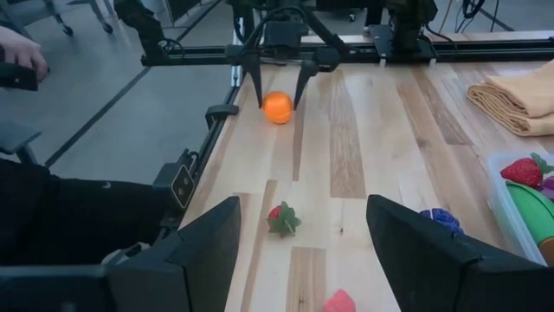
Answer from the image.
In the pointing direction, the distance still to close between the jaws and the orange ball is 0.38 metres.
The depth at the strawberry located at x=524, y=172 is 0.31 metres.
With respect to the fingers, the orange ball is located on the left.
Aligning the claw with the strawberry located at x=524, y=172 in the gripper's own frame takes 0.26 metres to the right and 0.07 metres down.
